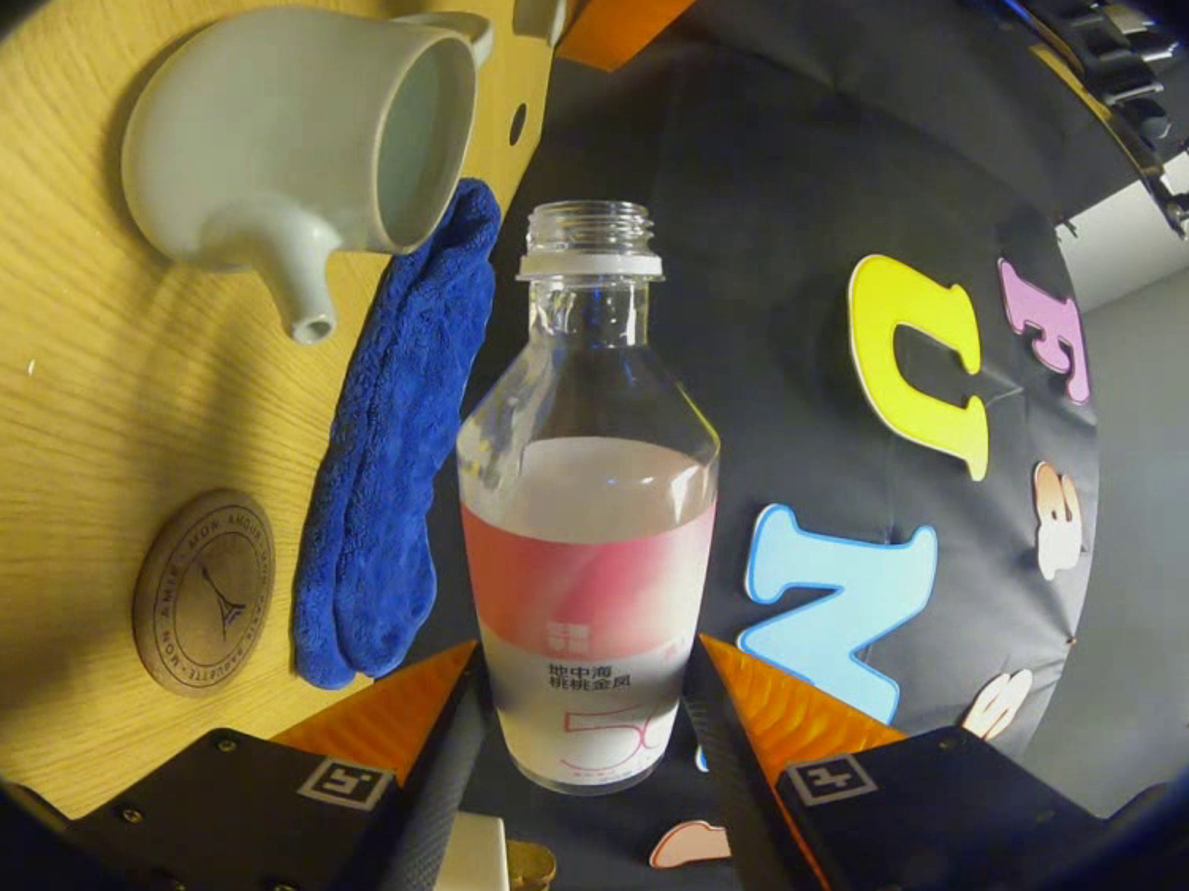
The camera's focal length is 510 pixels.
In the image, does the round coaster near (205,581) appear up or down from the bottle?
Answer:
down
If the robot picked up the bottle, which horizontal direction would it need to carry it to reach the round coaster near (205,581)?
Answer:
left
Is the bottle too wide to fit in the gripper, which opens to 10cm?
Answer:
no
To reach where the round coaster near (205,581) sits, must the bottle move closer to the camera or farther from the camera?
Answer:
farther
